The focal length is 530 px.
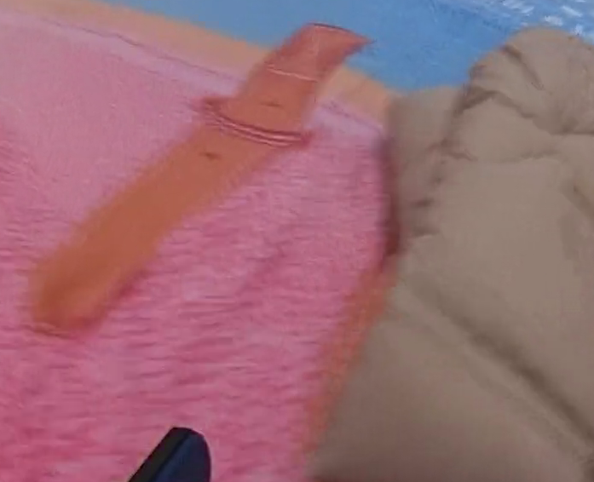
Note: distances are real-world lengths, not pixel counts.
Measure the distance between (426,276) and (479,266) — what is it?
0.013 metres

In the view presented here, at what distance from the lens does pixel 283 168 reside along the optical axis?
22.1 centimetres

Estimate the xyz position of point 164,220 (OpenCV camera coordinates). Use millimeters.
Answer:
(-50, -8, 191)

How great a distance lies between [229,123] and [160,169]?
0.148 ft

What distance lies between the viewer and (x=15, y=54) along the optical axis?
0.289 m

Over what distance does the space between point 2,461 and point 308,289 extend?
0.114 meters

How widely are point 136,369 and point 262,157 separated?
0.361ft

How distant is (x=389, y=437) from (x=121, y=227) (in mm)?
130

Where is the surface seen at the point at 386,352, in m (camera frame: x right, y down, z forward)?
(0.018, 0.022, 0.102)

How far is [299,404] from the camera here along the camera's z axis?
0.147 m

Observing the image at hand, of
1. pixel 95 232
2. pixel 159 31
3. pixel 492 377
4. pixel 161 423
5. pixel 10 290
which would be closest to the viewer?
pixel 492 377

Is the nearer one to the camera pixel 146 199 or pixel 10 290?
pixel 10 290

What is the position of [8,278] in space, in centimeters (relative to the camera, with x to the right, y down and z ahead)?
(-10.4, 1.1, 16.4)

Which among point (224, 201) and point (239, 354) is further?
point (224, 201)

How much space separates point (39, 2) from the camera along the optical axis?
1.167 feet

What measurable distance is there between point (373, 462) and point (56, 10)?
0.390m

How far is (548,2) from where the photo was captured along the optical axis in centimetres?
53.8

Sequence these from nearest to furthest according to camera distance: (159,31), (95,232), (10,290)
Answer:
(10,290) < (95,232) < (159,31)

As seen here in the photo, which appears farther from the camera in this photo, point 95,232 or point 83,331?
point 95,232

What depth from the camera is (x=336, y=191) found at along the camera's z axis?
8.43 inches

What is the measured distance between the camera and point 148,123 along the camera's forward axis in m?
0.237

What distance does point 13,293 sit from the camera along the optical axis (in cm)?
16.0

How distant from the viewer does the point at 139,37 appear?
309 mm
